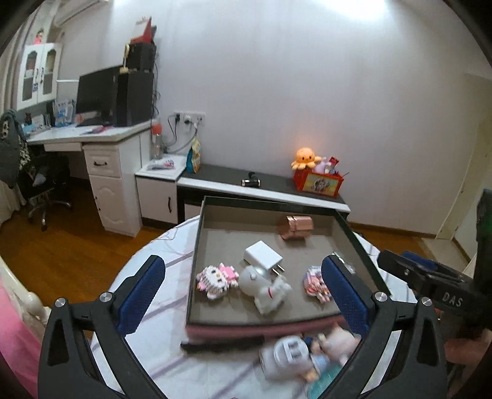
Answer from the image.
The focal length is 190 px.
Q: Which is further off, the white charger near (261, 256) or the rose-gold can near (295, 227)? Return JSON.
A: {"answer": "rose-gold can"}
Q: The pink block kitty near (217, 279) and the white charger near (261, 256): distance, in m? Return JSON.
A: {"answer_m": 0.082}
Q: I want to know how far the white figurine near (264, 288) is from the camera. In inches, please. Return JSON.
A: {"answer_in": 8.2}
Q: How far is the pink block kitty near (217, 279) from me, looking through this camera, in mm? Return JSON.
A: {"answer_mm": 226}
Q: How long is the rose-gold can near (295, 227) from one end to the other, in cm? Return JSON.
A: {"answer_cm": 7.1}
